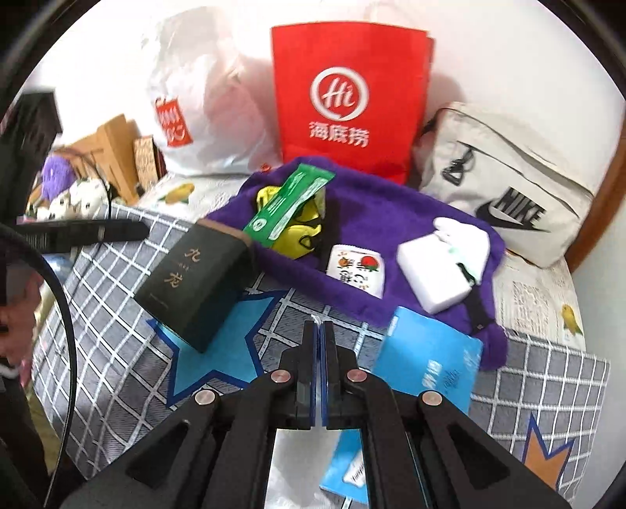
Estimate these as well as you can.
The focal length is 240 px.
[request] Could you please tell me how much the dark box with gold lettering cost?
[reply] I'm sorry, but the price of the box can't be told from this photo.
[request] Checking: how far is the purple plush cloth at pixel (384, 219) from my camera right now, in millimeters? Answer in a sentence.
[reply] The z-distance from the camera to the purple plush cloth at pixel (384, 219) is 335 mm.
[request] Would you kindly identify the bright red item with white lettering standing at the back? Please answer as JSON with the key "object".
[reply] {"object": "shopping bag"}
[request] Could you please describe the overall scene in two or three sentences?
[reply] A black gripper reaches over a surface covered with a grey and white grid-patterned cloth decorated with stars. Several packets, a dark box and a white object lie on and around a purple cloth in the middle. Shopping bags and a light-coloured bag with a sports logo stand against a pale wall at the back.
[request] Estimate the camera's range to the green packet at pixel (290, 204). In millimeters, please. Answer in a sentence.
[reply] The green packet at pixel (290, 204) sits 276 mm from the camera.
